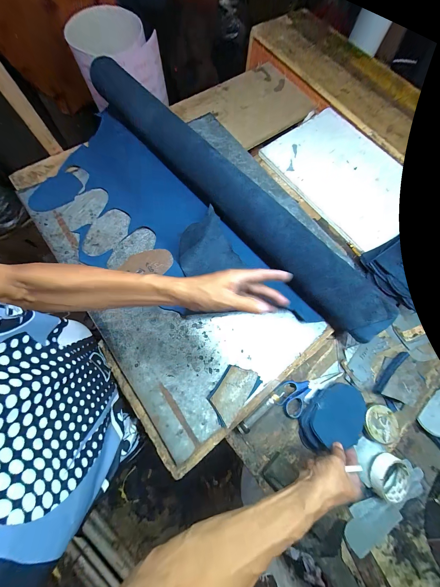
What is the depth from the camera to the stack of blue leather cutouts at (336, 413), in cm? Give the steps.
Edges: (329, 385), (328, 450)
Physical size across the line of sight ≈ 14.1 cm
Size in the image = √((329 − 328)² + (450 − 385)²) = 65 px
Focal length ≈ 210 px
Distance = focal length × physical size / size in the image = 210 × 14.1 / 65 = 45.6 cm
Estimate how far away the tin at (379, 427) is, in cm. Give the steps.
Edges: (382, 404), (382, 444)
Physical size across the line of sight ≈ 8.8 cm
Size in the image = 444 − 404 = 40 px
Distance = focal length × physical size / size in the image = 210 × 8.8 / 40 = 46.2 cm
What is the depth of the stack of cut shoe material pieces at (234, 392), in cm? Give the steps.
Edges: (257, 374), (220, 426)
Physical size across the line of sight ≈ 13.4 cm
Size in the image = √((257 − 220)² + (426 − 374)²) = 64 px
Distance = focal length × physical size / size in the image = 210 × 13.4 / 64 = 44.0 cm
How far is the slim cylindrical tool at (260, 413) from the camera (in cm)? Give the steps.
Edges: (240, 433), (282, 392)
Physical size across the line of sight ≈ 12.8 cm
Size in the image = √((282 − 240)² + (433 − 392)²) = 59 px
Distance = focal length × physical size / size in the image = 210 × 12.8 / 59 = 45.6 cm
